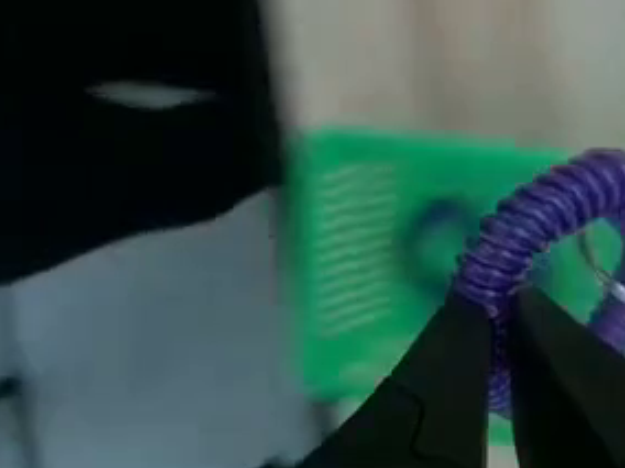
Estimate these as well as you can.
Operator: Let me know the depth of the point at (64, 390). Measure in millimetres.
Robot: 1679 millimetres
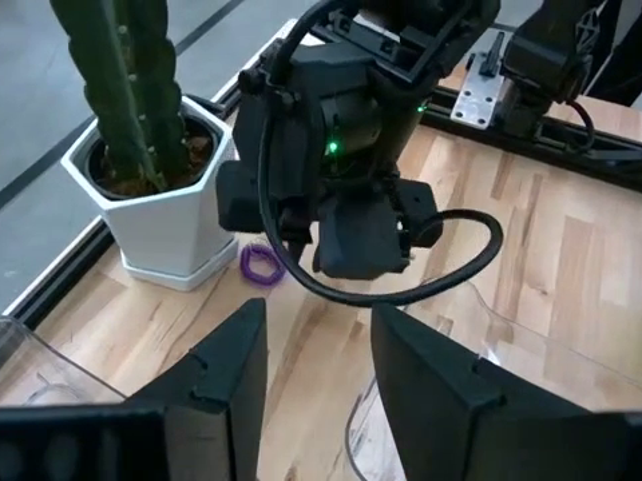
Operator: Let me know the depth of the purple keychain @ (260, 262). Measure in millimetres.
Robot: 460 millimetres
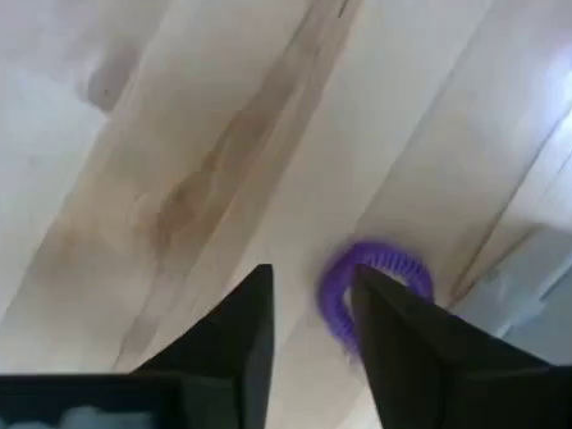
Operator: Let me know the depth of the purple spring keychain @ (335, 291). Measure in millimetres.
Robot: 151 millimetres
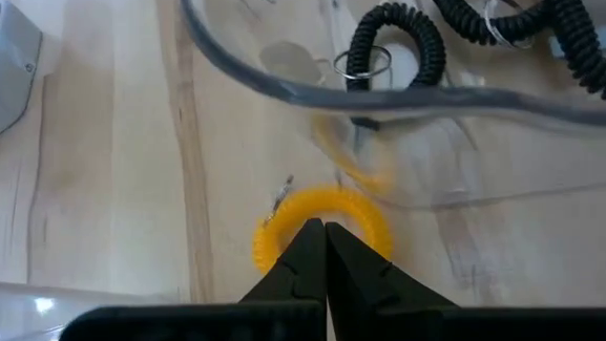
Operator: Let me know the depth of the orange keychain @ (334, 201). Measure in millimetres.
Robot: 138 millimetres
